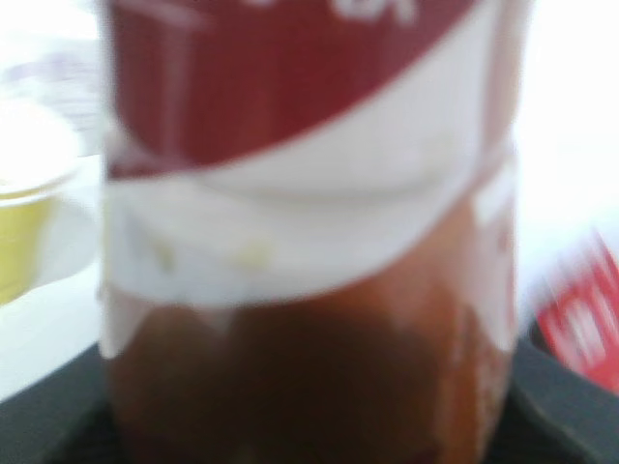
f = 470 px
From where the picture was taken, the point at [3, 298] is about 23cm away.
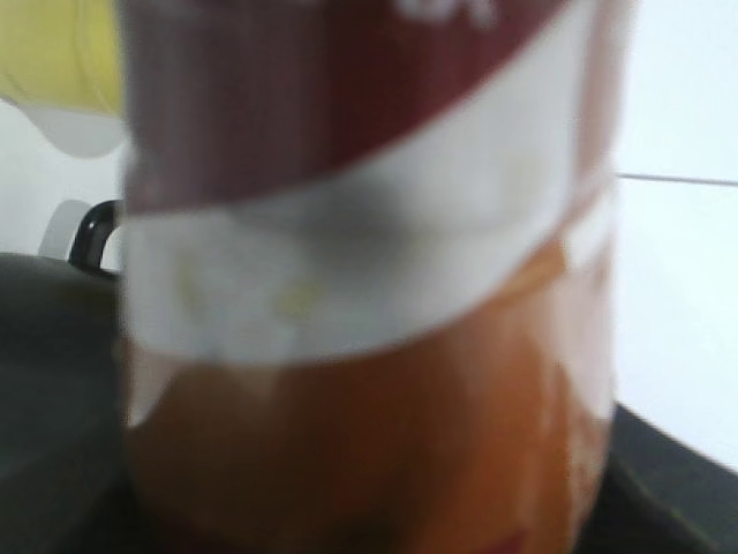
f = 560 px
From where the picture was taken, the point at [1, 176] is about 23cm away.
